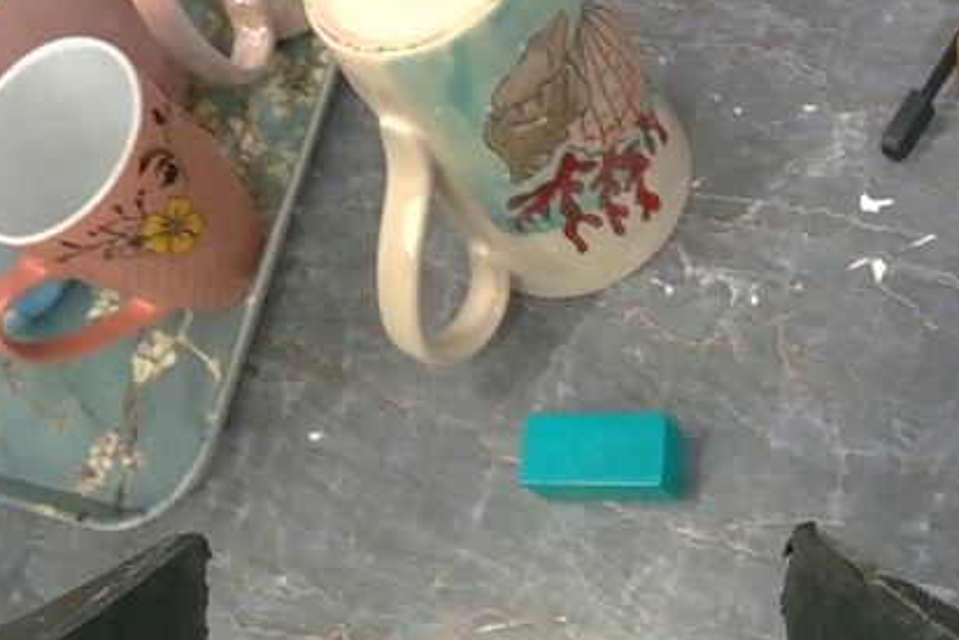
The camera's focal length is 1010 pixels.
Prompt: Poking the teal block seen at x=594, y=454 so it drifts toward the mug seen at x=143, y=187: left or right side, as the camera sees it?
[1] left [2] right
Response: [2] right

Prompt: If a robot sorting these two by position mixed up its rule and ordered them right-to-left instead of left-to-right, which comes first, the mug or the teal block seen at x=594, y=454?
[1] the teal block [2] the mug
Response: [1] the teal block

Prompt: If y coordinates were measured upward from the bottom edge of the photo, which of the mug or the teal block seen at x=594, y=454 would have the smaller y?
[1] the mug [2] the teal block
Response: [2] the teal block

